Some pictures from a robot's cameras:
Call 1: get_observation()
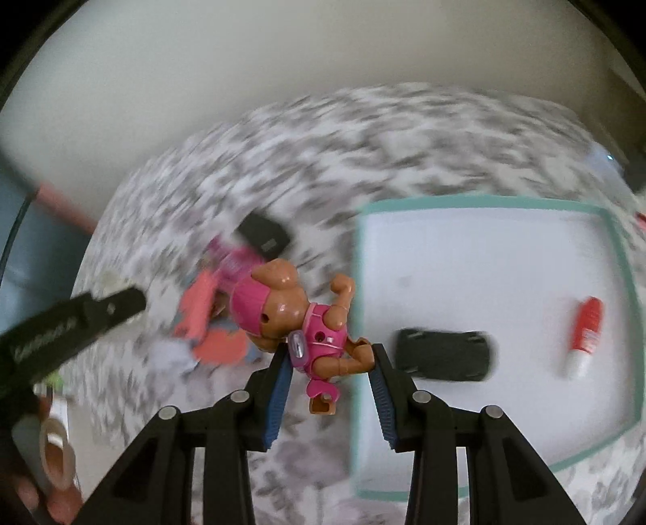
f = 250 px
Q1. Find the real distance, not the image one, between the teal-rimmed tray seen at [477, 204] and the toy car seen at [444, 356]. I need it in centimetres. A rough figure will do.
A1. 14 cm

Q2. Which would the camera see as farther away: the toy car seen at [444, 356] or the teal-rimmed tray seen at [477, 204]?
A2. The teal-rimmed tray

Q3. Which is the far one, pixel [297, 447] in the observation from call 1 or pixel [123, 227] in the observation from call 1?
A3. Pixel [123, 227] in the observation from call 1

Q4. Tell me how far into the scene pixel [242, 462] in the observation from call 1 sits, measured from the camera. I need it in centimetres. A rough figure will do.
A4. 5 cm

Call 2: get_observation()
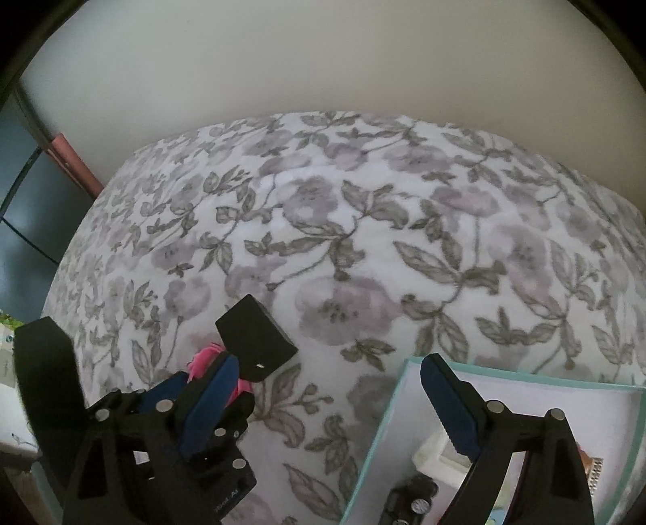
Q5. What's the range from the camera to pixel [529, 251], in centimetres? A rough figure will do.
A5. 17 cm

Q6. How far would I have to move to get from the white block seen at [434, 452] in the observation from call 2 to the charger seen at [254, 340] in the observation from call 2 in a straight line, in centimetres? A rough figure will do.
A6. 14 cm

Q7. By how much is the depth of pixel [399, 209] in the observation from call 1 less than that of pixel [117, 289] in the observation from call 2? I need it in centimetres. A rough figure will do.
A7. 5 cm

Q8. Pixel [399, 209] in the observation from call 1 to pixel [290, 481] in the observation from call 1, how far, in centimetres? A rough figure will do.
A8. 26 cm

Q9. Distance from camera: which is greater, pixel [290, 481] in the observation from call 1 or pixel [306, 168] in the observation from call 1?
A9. Pixel [306, 168] in the observation from call 1

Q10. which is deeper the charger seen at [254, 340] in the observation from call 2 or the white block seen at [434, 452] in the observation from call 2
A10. The charger

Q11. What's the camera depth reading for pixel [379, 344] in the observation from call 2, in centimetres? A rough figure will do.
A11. 17 cm

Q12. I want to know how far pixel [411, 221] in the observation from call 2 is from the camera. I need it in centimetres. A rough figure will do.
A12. 21 cm

